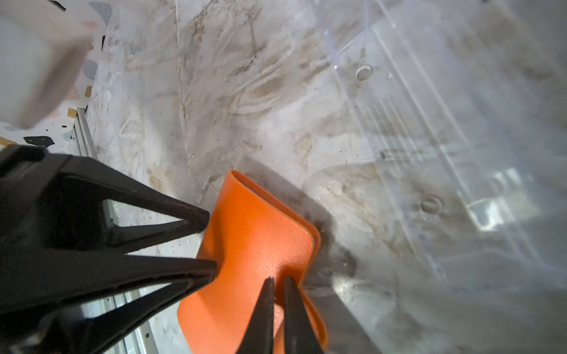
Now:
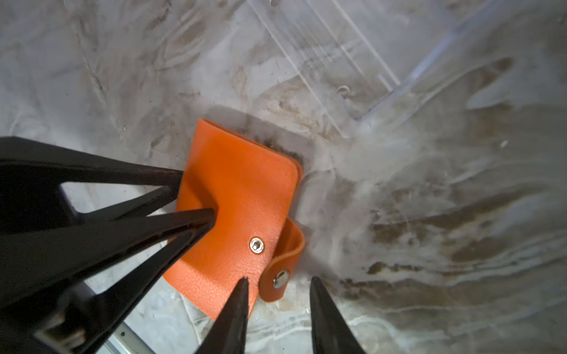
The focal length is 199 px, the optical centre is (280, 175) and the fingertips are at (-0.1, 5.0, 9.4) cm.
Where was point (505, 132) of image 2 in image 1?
out of view
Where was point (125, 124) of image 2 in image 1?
[194, 153]
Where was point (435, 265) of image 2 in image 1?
out of view
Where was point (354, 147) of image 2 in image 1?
[433, 281]
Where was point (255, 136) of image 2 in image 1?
[306, 211]
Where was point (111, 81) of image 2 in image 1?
[193, 112]
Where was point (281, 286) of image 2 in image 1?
out of view
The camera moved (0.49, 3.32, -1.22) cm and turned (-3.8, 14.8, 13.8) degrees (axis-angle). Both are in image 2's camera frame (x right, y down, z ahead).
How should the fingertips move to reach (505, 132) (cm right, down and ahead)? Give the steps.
Same point in image 1: out of view, so can't triangulate
Depth by eye ≈ 8.2 cm
Right of the camera = (x - centre x) · depth / focal length = (505 - 280) · 8.2 / 199 = 9.3 cm
Down from the camera = (y - centre y) · depth / focal length = (132 - 175) · 8.2 / 199 = -1.8 cm
Offset = (right, down, depth) - fingertips = (9.3, -1.8, 8.2) - (-0.1, 5.0, 9.4) = (9.4, -6.8, -1.2) cm
Between the fingers? no
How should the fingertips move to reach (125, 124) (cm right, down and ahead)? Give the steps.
Same point in image 1: (194, 153)
Lens distortion: small
With the camera's turn undone = (194, 153) rotated by (3.8, -14.8, -13.8) degrees = (118, 167)
Disparity in y = 167 - 124 = 43 px
Pixels from centre = 167 - 175 = -8 px
Depth = (focal length · move down - pixels from centre · move ahead) / disparity = (199 · 3.32 - (-8) · (-1.22)) / 43 = (660.68 - 9.76) / 43 = 650.92 / 43 = 15.1 cm
Right of the camera ≈ -11.8 cm
Down from the camera ≈ -3.6 cm
Offset = (right, down, depth) - fingertips = (-11.8, -3.6, 15.1) - (-0.1, 5.0, 9.4) = (-11.7, -8.6, 5.7) cm
Between the fingers? no
